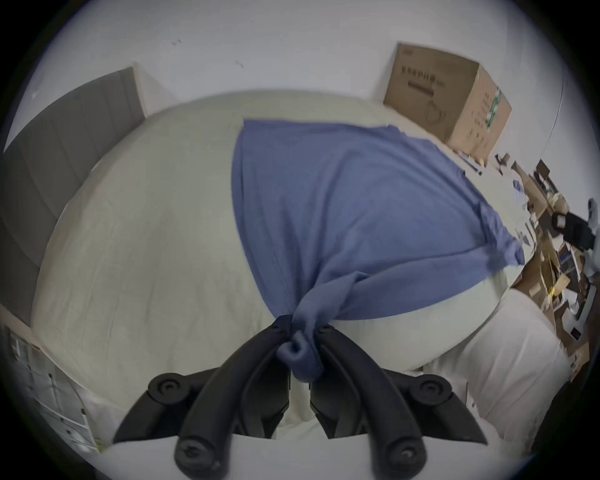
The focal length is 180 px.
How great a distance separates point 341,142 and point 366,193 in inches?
5.89

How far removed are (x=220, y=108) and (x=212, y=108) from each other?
3.3 centimetres

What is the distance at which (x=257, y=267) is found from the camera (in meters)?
0.161

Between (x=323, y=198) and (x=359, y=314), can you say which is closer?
(x=359, y=314)

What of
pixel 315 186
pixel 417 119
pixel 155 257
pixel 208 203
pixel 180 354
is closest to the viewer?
pixel 180 354

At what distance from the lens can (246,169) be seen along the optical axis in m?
0.231

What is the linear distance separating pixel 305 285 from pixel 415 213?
0.210 m

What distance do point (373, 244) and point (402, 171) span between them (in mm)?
204

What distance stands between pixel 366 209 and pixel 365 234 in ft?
0.136

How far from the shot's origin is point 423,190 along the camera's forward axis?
27.6 cm

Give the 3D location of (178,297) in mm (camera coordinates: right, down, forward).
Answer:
(-108, 50, 129)

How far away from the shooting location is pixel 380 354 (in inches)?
5.34

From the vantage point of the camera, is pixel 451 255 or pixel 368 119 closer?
pixel 451 255

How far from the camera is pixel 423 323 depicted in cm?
15.2

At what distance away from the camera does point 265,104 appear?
1.433ft

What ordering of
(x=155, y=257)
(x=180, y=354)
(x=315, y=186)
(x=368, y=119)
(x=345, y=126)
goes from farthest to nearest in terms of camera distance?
1. (x=368, y=119)
2. (x=345, y=126)
3. (x=315, y=186)
4. (x=155, y=257)
5. (x=180, y=354)

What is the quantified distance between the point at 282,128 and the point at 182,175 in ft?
0.724

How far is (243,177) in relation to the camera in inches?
8.74

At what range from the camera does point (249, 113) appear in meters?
0.372

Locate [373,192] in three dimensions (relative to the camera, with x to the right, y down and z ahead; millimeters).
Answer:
(108, -72, 242)

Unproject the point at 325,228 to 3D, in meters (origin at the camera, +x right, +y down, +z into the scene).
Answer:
(0.027, -0.013, 0.190)

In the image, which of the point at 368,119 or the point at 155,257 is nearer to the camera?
the point at 155,257

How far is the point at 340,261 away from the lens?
171 millimetres
